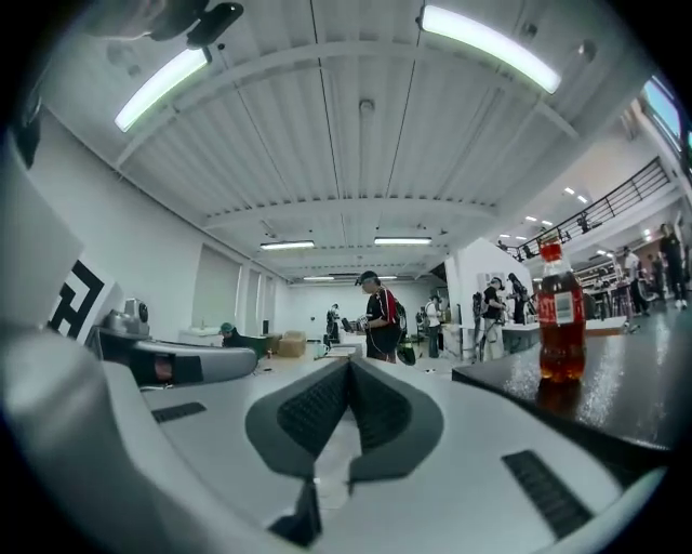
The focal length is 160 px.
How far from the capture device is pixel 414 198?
7.536 ft

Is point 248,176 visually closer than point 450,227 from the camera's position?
Yes

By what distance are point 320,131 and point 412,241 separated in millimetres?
2380

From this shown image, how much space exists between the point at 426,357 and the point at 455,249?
2688 millimetres

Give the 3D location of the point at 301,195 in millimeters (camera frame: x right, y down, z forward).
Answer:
(-695, -1214, 2229)

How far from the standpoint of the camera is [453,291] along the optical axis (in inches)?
142.18

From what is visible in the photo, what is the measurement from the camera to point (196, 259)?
2.511 metres

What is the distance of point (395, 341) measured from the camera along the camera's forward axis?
61.97 inches

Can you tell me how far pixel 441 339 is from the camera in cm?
340.5

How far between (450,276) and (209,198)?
5.278 metres

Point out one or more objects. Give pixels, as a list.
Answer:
- bottle [561,315]

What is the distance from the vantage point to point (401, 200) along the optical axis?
90.62 inches

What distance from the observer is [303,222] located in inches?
115.58

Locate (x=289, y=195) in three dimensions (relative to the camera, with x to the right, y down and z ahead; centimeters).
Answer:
(-87.5, -121.9, 221.0)

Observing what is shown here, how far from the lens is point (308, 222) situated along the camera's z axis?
9.645 ft

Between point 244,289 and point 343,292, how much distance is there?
2961 millimetres

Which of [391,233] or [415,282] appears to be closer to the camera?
[391,233]

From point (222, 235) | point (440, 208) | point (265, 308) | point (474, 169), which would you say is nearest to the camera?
point (474, 169)
